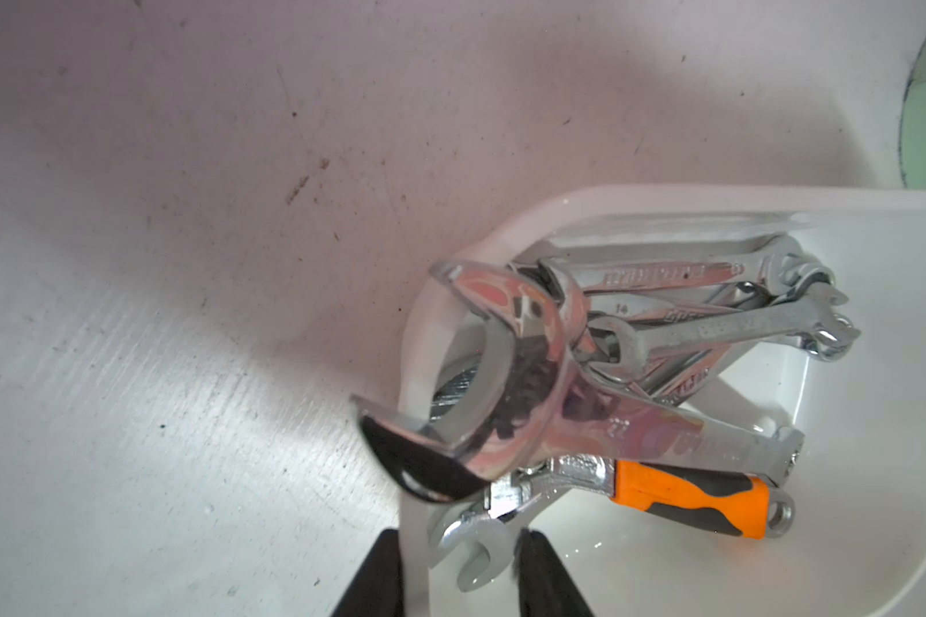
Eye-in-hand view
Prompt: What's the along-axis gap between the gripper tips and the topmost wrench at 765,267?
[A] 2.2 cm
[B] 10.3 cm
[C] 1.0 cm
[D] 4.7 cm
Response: B

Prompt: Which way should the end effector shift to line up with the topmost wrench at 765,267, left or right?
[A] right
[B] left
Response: A

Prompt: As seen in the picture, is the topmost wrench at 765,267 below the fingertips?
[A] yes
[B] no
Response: B

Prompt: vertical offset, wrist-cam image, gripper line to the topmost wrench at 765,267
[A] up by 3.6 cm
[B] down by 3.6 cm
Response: A

